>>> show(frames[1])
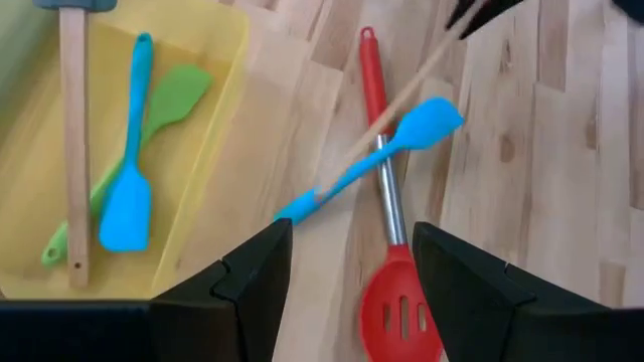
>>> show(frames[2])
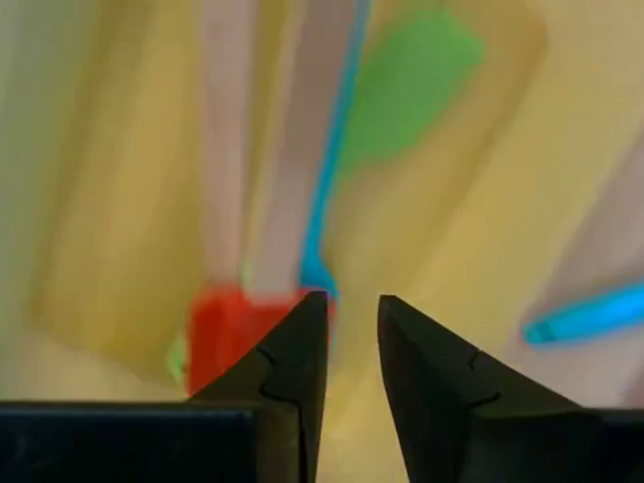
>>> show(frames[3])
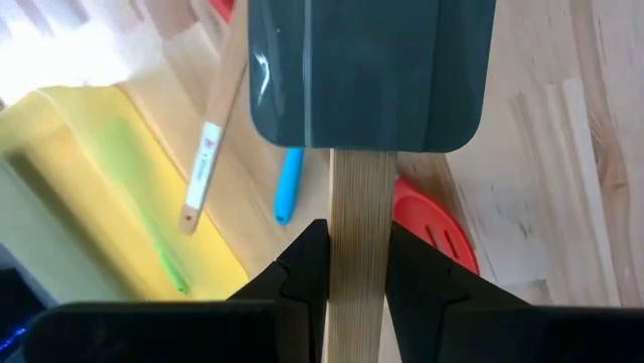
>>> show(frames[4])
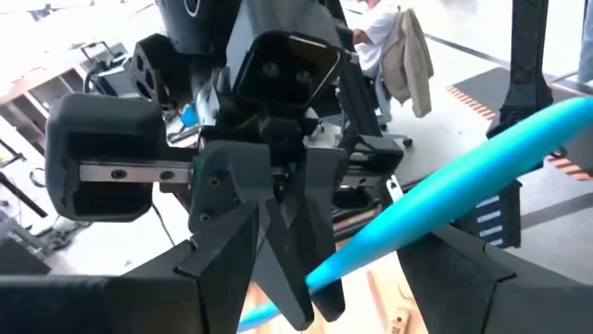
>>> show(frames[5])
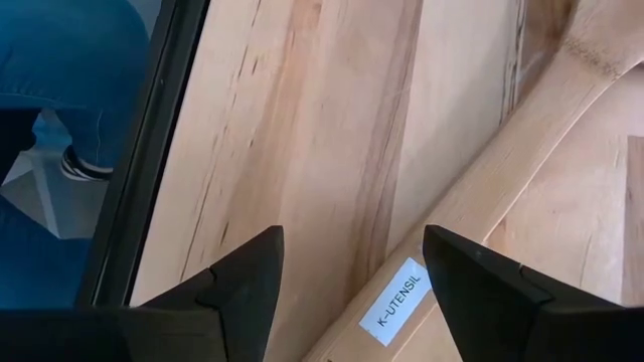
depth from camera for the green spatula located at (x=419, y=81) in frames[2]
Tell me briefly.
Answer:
18.3 centimeters from the camera.
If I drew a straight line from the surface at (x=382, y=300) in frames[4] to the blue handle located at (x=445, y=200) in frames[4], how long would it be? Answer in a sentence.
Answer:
It's about 47.1 centimeters.
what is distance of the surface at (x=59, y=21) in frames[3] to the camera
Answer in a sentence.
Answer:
The depth is 26.9 centimeters.
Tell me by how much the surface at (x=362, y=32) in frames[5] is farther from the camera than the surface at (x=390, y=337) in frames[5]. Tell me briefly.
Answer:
Just about 2.2 centimeters.
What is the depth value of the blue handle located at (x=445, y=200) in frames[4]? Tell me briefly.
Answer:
Maybe 7.0 centimeters.
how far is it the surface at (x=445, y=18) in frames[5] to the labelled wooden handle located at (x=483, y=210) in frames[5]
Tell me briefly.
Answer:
About 8.5 centimeters, straight-line.
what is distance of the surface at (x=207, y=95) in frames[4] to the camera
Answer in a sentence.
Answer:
I'd estimate 18.4 centimeters.
